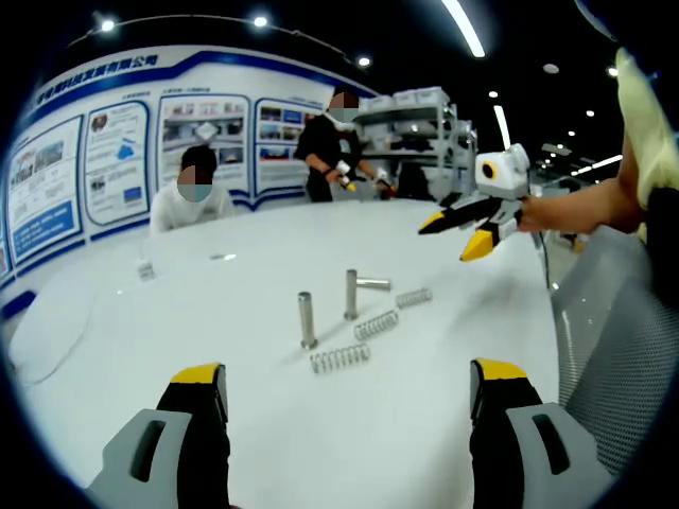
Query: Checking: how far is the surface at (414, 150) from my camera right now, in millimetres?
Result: 2216 mm.
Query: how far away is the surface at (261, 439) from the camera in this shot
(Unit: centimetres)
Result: 11.1 cm.
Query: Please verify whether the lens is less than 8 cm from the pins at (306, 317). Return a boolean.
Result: False
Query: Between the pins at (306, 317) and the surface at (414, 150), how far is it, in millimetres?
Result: 2531 mm.
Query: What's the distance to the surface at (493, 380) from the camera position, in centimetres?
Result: 6.9 cm.
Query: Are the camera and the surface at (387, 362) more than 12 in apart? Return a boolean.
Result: False
